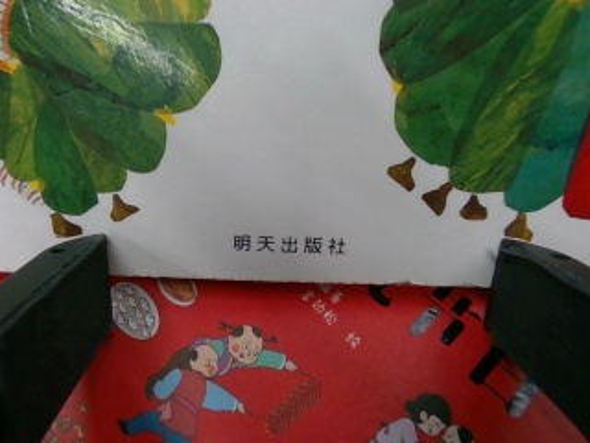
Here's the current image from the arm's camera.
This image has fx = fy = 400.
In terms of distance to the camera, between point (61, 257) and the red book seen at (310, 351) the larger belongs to the red book seen at (310, 351).
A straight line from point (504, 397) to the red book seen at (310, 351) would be 4.3 cm long.
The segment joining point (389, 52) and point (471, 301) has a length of 6.4 cm.
